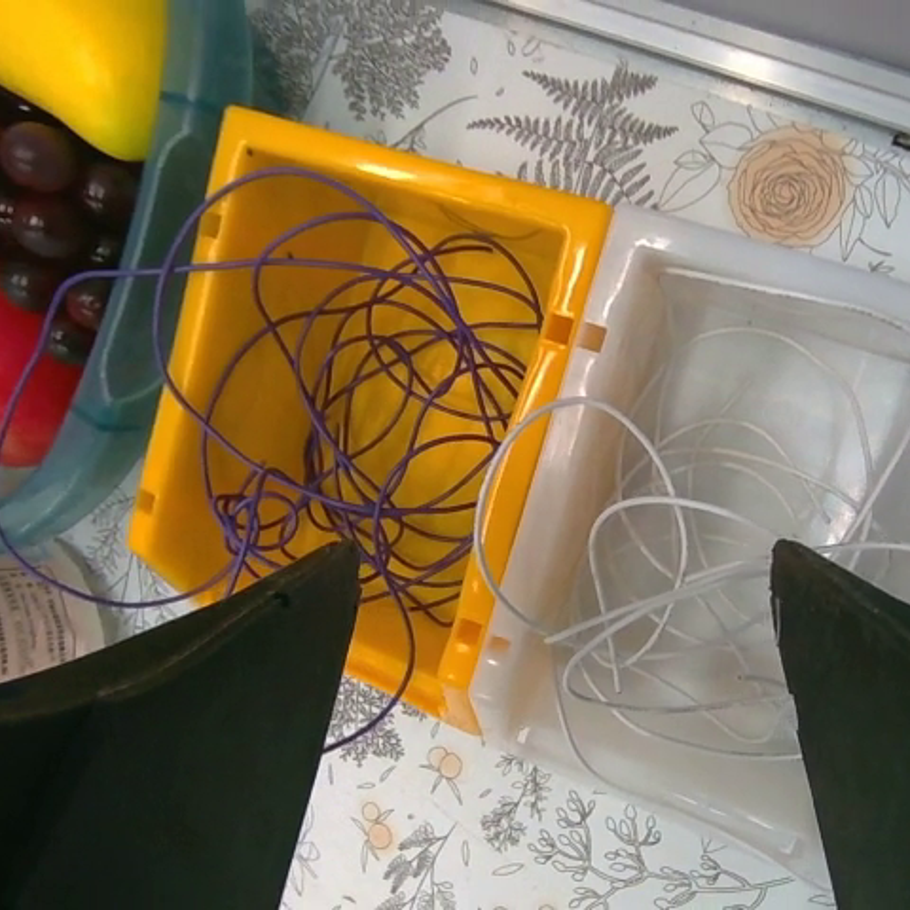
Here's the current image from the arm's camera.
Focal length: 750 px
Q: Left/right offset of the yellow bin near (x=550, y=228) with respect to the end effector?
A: 0.4 cm left
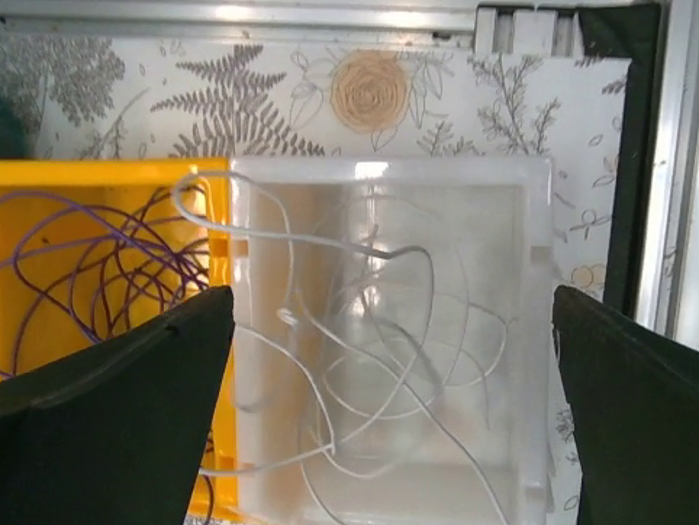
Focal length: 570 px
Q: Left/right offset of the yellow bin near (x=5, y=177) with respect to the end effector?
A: 16.1 cm left
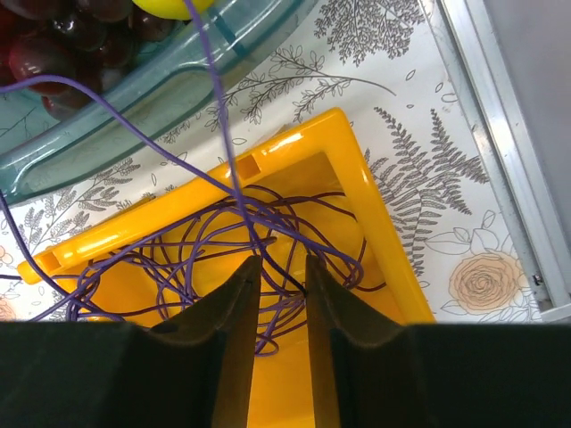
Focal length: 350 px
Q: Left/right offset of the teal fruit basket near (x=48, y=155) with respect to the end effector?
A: 7.8 cm left
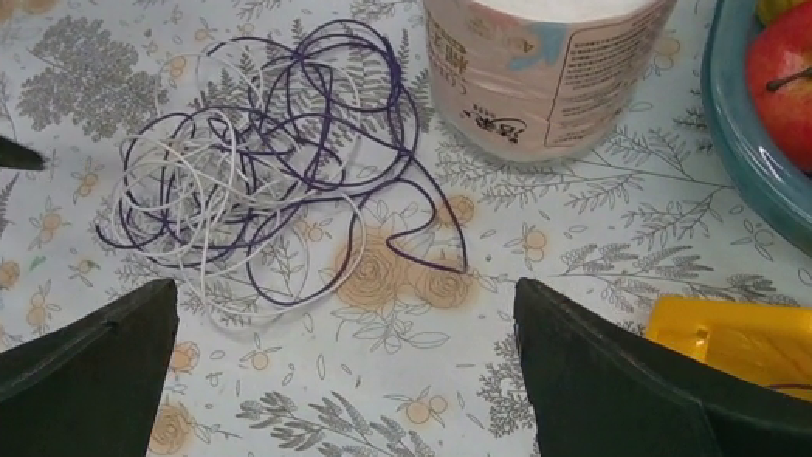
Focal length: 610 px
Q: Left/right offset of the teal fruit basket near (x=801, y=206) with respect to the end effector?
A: 16.2 cm right
